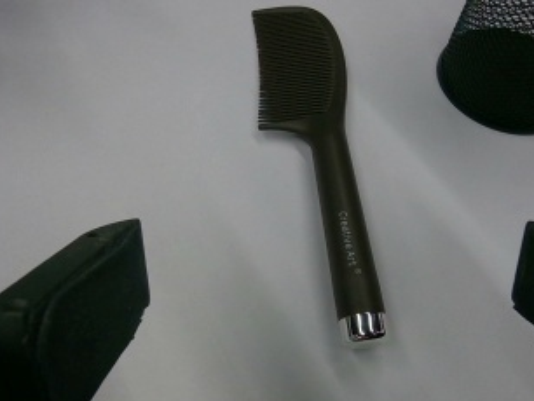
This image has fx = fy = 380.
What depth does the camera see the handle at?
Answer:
14.3 cm
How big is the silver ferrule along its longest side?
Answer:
1.6 cm
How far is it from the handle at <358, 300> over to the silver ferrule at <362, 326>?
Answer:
1.0 cm
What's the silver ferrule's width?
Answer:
1.1 cm
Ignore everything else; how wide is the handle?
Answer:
1.7 cm
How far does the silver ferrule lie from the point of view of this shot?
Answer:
13.8 cm
